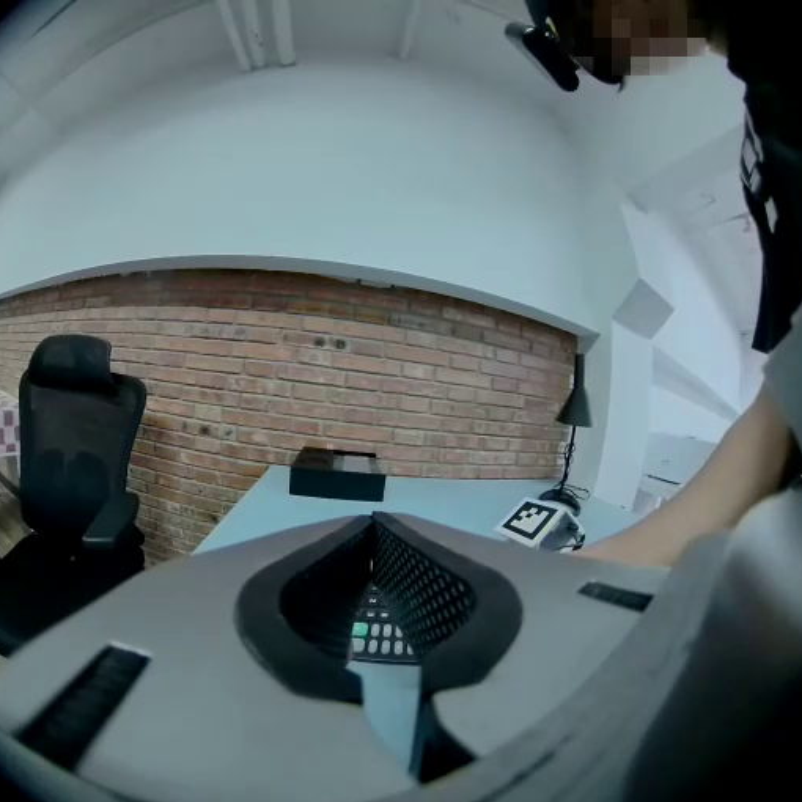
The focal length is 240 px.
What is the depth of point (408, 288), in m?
0.790
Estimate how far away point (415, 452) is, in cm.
81.3
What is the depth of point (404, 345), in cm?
79.9
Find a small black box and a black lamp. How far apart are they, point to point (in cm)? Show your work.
Small black box: at (320, 474), depth ≈ 57.3 cm
Black lamp: at (576, 412), depth ≈ 57.5 cm
Difference in the image plane ≈ 75.4 cm
Depth difference = 57.5 - 57.3 = 0.2 cm
Total distance = √(difference in the image plane² + depth difference²) = √(75.4² + 0.2²) = 75.4 cm
